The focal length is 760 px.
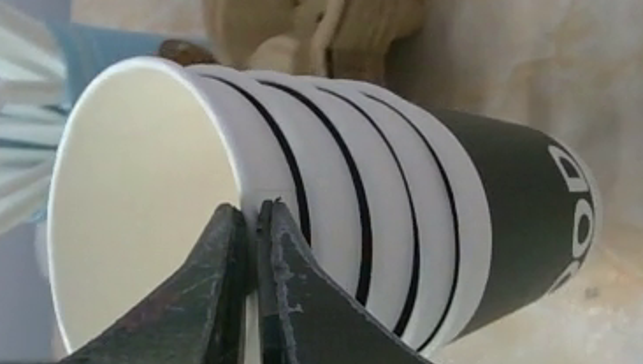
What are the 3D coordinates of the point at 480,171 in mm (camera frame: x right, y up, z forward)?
(41, 3, 201)

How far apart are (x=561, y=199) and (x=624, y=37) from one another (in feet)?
0.378

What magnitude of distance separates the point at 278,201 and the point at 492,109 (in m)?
0.235

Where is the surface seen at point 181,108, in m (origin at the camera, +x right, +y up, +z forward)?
(-0.034, 0.018, 0.182)

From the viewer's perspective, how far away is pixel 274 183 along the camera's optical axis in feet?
0.496

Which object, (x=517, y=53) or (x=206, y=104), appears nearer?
(x=206, y=104)

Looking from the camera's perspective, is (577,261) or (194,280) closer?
(194,280)

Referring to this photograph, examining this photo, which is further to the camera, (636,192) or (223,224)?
(636,192)

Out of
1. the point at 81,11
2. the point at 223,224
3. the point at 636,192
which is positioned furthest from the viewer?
the point at 81,11

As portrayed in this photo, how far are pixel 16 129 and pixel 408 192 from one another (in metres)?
0.283

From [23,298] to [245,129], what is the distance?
70.1 cm

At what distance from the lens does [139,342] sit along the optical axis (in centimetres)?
8.2

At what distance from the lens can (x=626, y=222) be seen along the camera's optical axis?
1.026 ft

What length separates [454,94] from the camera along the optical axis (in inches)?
14.79

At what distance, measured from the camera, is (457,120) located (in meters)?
0.221

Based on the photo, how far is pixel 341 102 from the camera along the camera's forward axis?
18.4cm

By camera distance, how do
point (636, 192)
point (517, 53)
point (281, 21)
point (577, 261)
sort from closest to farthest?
1. point (577, 261)
2. point (636, 192)
3. point (517, 53)
4. point (281, 21)

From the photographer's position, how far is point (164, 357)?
0.077m

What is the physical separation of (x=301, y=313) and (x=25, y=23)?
0.290 metres

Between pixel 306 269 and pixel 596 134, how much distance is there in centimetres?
24.4

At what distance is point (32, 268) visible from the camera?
2.567 ft

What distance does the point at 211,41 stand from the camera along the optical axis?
1.279 ft

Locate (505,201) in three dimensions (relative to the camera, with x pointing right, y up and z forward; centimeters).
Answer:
(4.8, -0.5, 20.4)
